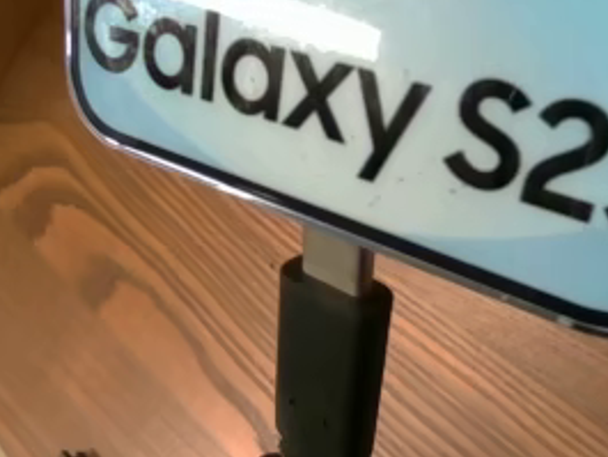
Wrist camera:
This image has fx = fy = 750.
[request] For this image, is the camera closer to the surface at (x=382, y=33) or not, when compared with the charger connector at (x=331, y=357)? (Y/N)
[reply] Y.
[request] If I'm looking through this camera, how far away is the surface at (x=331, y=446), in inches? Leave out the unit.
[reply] 3.5
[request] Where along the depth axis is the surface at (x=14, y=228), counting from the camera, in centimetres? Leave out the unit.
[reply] 70.8
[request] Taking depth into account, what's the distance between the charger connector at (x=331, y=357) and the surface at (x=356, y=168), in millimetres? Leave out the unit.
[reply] 28
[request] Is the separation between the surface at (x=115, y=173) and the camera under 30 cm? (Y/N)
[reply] N.
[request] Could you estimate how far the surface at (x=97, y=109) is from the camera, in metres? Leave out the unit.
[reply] 0.083
